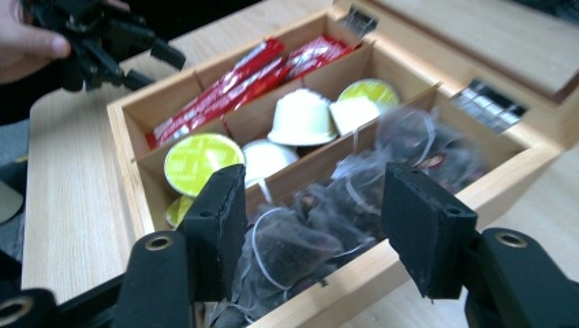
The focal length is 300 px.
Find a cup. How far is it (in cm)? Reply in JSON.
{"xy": [305, 127], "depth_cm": 21.1}
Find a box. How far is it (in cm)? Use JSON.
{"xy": [413, 53], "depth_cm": 22.5}
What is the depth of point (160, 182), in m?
0.225
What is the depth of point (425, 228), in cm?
7.5
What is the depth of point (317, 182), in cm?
20.1
